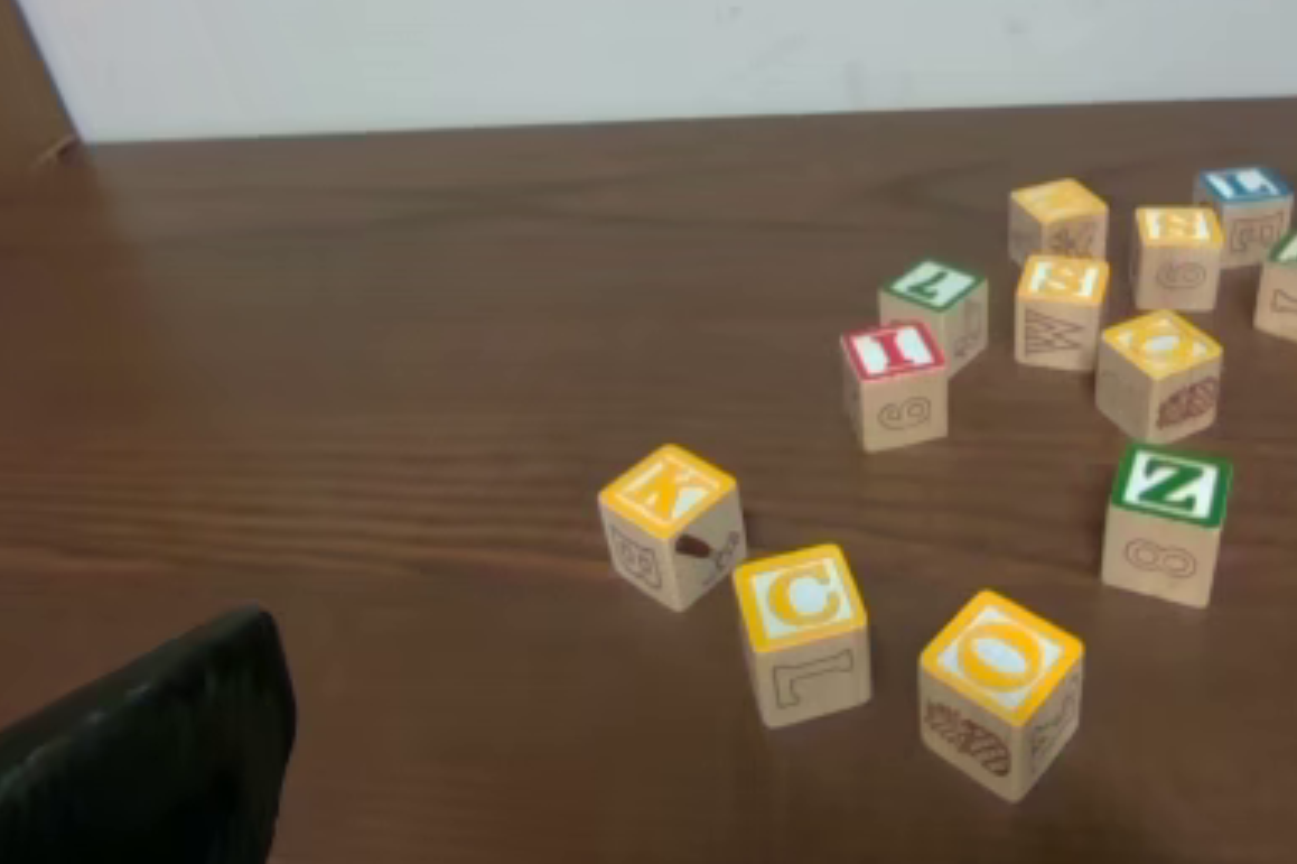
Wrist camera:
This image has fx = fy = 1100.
- Jaw opening for the cube near (1002,674)? No need to be exact.
- 39 mm
- Need depth of the cube near (1002,674) from the camera. No need to be exact.
- 253 mm
